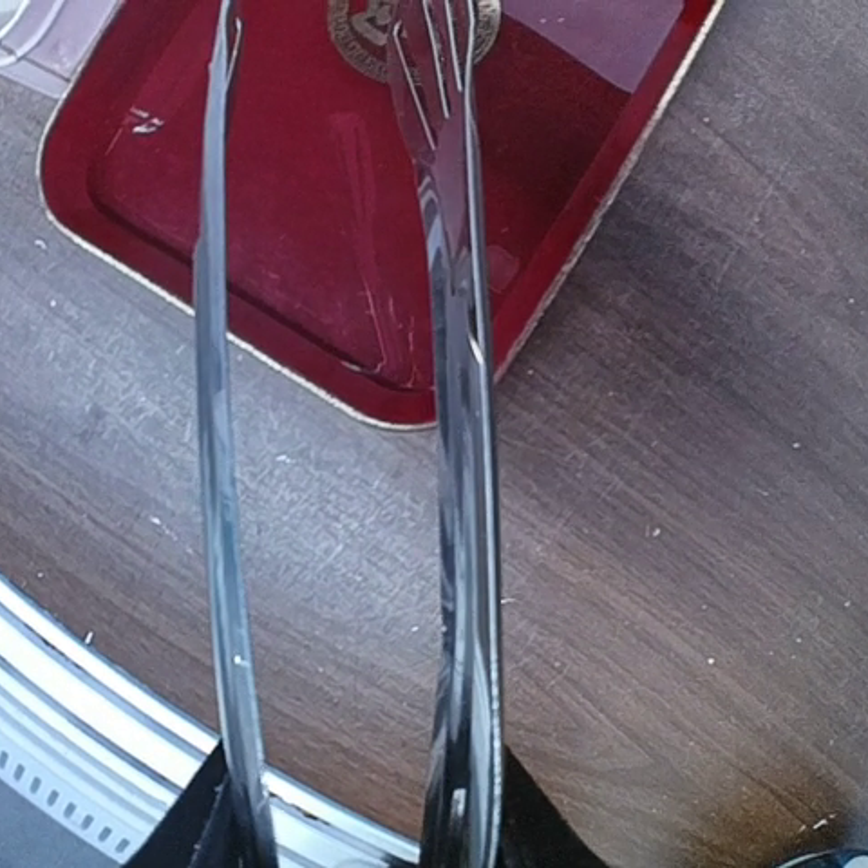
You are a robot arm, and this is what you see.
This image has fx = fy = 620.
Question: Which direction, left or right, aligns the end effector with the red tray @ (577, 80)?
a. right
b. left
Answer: a

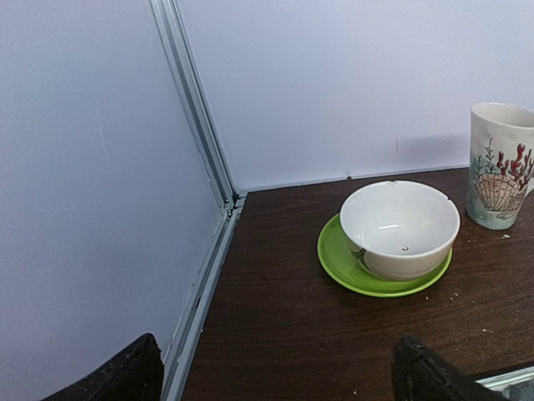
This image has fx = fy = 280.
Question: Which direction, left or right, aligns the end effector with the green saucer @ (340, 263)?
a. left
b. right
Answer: b

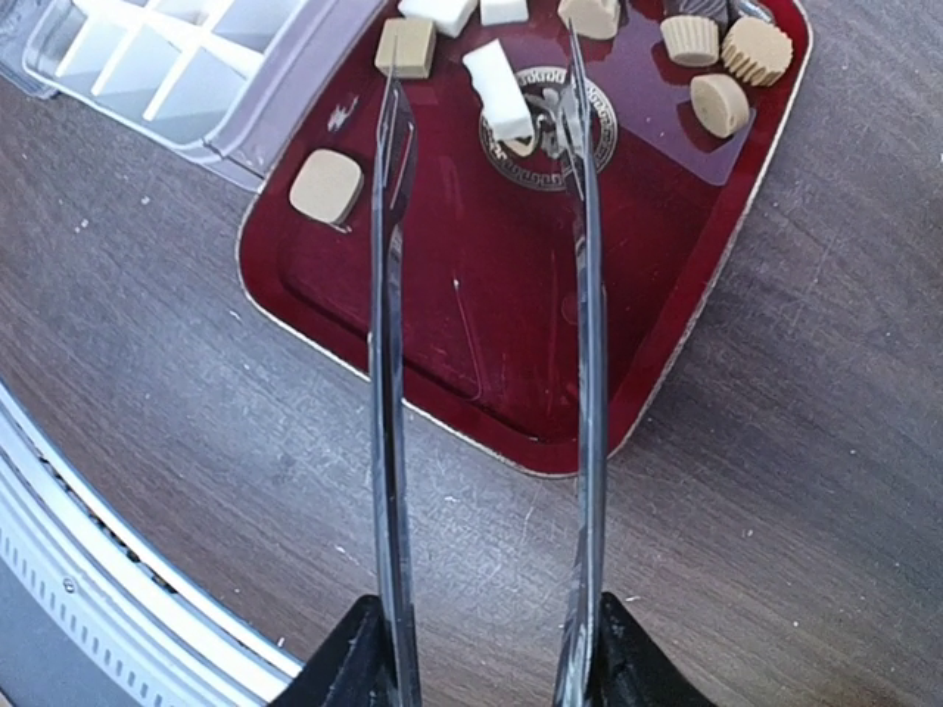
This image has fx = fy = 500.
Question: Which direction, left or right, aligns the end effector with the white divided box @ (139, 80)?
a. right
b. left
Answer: b

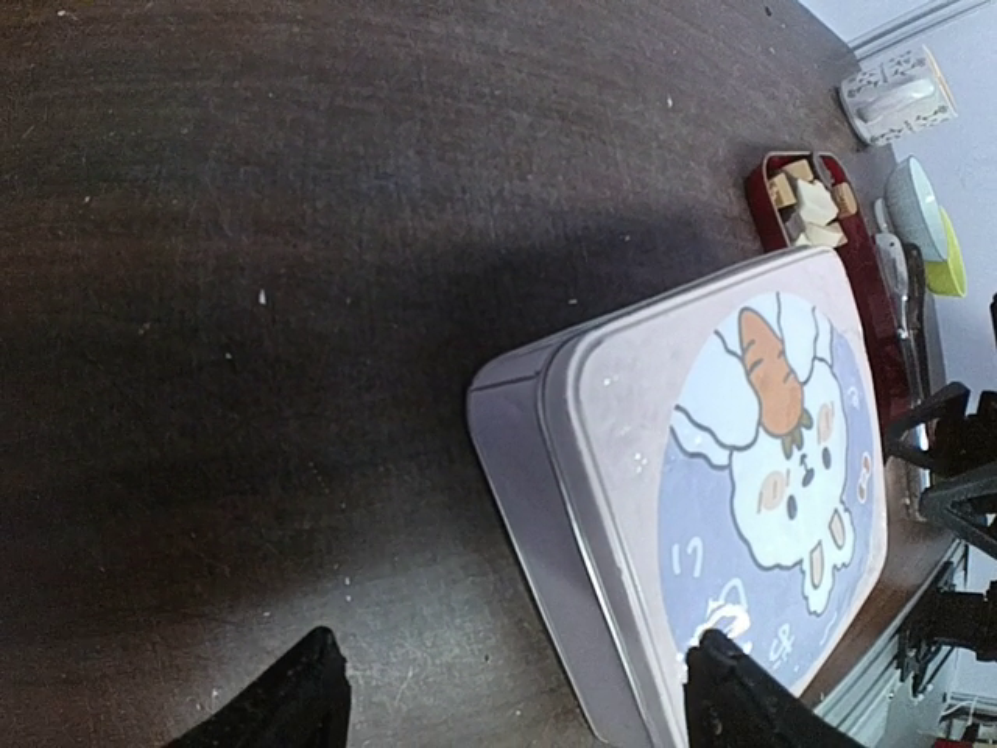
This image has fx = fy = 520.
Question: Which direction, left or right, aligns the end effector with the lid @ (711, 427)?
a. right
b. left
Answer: a

